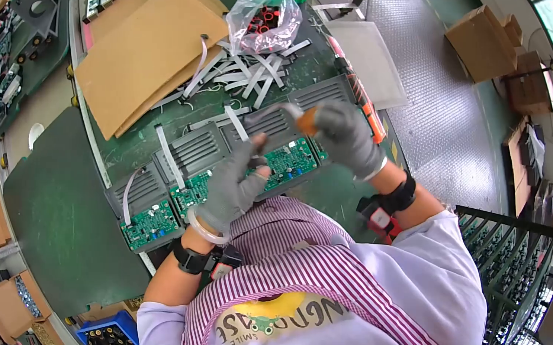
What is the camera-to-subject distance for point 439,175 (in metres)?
1.498

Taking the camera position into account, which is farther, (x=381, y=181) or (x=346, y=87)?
(x=346, y=87)

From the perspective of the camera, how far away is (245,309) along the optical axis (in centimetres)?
21.4

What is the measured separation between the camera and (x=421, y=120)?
1448 mm

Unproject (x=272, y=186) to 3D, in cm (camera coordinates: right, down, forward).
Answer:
(-0.8, 2.6, 44.3)

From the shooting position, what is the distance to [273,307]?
22.2 cm

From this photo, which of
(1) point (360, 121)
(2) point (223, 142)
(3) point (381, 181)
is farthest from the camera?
(2) point (223, 142)

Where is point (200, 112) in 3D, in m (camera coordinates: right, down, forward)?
(-0.173, -0.141, 0.499)

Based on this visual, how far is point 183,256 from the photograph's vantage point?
0.277 m

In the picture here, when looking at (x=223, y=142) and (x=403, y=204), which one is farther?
(x=223, y=142)

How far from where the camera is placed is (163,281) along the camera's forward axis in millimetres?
272

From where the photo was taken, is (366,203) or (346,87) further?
(346,87)

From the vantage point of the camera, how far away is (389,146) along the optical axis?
139.8 cm

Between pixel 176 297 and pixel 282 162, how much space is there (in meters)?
0.307

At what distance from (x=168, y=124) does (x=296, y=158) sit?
0.315 metres

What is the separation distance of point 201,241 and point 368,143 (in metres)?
0.263

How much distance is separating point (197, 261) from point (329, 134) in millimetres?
246

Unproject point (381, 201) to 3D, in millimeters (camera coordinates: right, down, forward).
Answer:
(158, 42, 314)

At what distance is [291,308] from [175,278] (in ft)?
0.544

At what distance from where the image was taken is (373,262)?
0.740 feet

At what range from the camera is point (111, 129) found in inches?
17.49

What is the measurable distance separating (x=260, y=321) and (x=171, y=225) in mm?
295

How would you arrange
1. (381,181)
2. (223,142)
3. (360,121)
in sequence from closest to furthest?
(360,121), (381,181), (223,142)
